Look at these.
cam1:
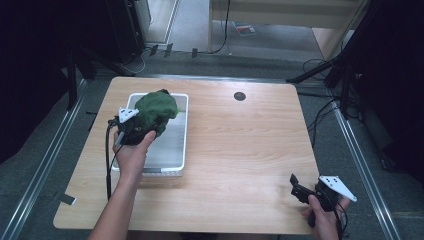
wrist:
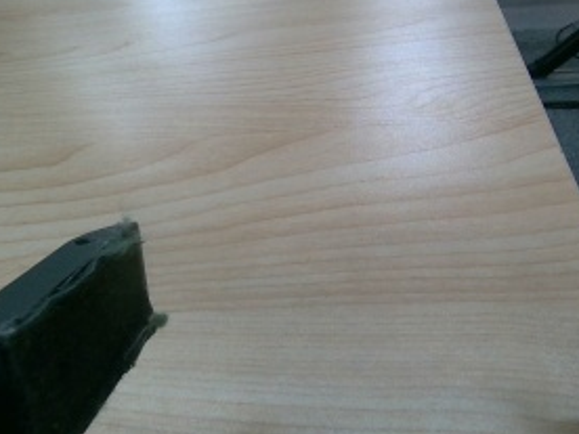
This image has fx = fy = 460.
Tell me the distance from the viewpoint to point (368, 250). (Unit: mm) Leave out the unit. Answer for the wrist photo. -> 146
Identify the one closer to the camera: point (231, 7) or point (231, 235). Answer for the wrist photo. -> point (231, 235)
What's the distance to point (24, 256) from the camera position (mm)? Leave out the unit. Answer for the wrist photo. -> 172
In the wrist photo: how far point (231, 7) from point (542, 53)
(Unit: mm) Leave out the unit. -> 1505
